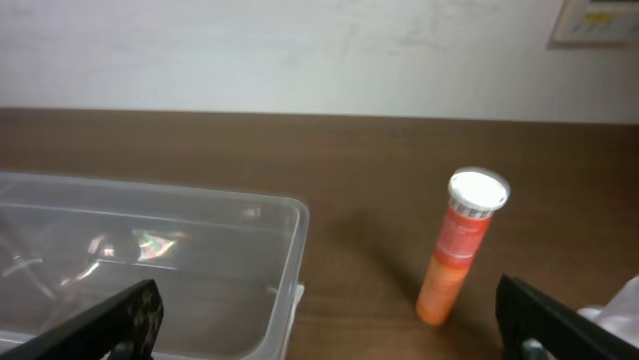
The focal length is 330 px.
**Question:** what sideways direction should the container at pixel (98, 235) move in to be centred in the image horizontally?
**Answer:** right

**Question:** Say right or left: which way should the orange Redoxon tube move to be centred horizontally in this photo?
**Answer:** left

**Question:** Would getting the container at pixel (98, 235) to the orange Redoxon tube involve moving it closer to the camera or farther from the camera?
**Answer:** closer

